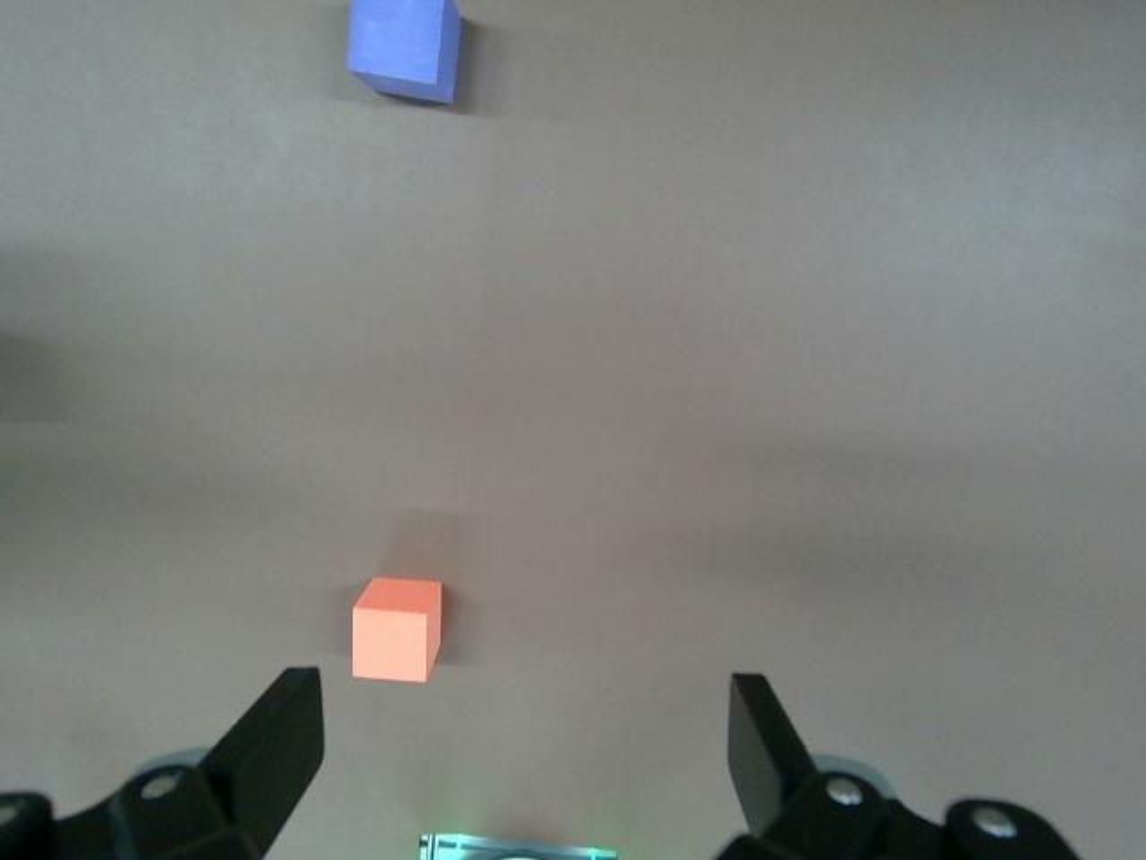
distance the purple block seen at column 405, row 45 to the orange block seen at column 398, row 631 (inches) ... 16.9
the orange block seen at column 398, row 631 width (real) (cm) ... 7.1
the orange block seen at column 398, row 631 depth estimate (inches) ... 22.0
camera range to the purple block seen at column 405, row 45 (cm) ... 45.0
